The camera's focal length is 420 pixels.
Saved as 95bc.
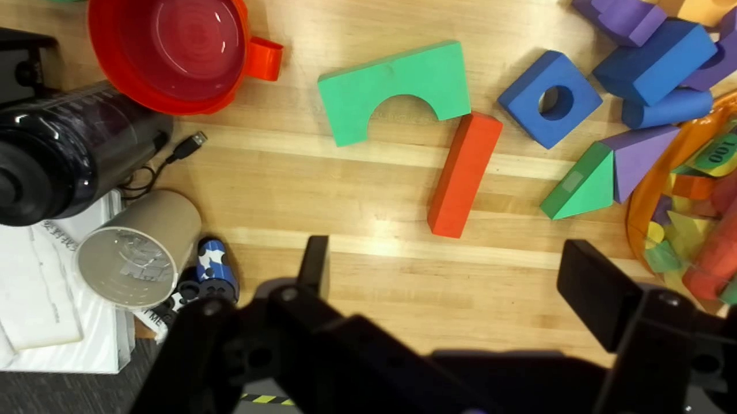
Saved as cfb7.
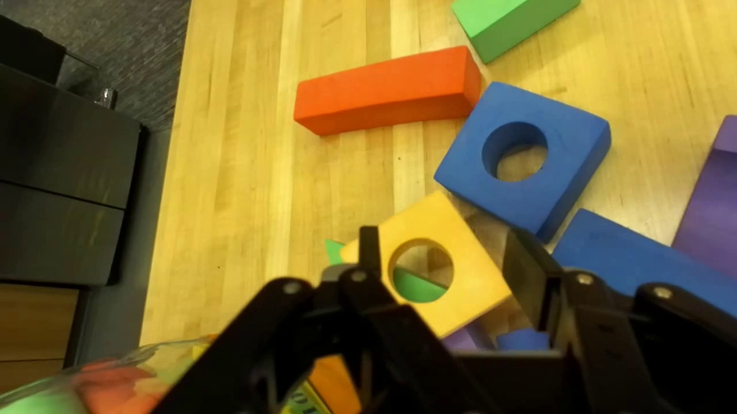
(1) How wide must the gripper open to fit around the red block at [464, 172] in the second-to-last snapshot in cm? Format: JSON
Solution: {"result_cm": 4.7}
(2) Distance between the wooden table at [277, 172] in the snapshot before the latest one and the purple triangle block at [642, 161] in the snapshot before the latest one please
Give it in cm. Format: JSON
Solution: {"result_cm": 42.7}
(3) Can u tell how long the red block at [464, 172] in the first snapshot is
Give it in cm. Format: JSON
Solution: {"result_cm": 15.1}
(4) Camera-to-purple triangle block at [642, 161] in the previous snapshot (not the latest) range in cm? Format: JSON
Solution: {"result_cm": 48.9}
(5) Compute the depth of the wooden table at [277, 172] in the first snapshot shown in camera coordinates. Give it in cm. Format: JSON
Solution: {"result_cm": 50.7}
